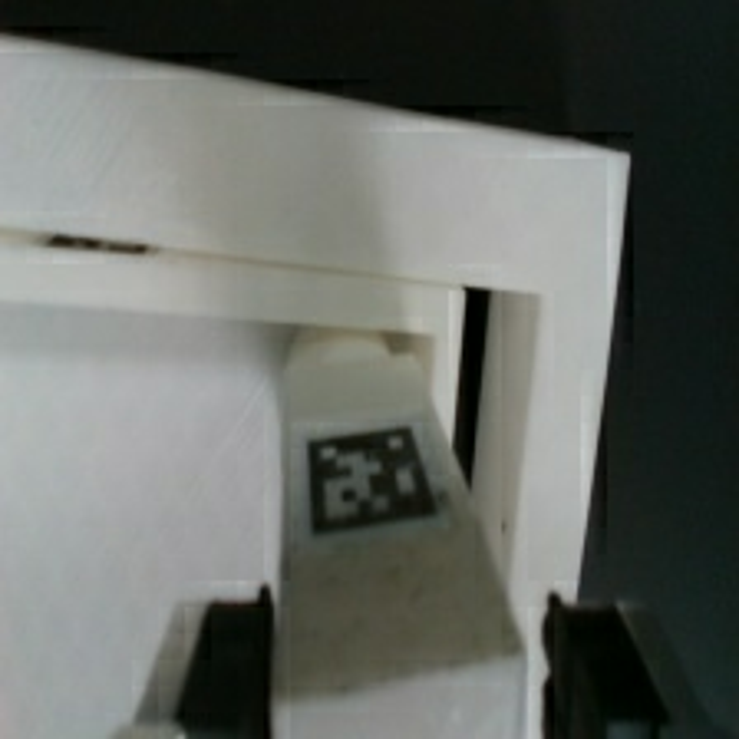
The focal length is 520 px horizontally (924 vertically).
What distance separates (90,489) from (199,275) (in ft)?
0.185

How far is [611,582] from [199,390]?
138mm

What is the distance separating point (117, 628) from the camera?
148 millimetres

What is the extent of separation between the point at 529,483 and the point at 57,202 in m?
0.112

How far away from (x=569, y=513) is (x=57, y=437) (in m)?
0.134

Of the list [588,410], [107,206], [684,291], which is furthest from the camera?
[684,291]

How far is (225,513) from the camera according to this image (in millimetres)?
148

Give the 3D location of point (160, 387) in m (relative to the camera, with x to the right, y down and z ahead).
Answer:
(-0.057, 0.004, 0.139)

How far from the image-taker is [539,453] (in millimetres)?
132

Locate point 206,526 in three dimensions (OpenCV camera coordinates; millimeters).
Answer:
(-48, 26, 148)

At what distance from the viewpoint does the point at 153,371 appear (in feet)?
0.452

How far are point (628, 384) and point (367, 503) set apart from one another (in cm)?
11.9

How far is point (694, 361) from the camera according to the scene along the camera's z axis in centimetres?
16.8

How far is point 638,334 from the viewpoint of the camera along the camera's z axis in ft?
0.533

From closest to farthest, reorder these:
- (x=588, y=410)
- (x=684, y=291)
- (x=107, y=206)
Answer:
(x=107, y=206) < (x=588, y=410) < (x=684, y=291)

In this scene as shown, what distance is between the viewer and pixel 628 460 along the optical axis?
0.556 feet

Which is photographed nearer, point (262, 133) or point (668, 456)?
point (262, 133)

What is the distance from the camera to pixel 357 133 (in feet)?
0.361

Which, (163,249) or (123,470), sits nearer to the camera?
(163,249)

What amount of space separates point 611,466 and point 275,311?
115 mm

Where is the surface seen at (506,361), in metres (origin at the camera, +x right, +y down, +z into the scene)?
(0.035, 0.000, 0.137)

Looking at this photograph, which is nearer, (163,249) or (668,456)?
(163,249)

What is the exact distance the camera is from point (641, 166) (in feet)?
0.502
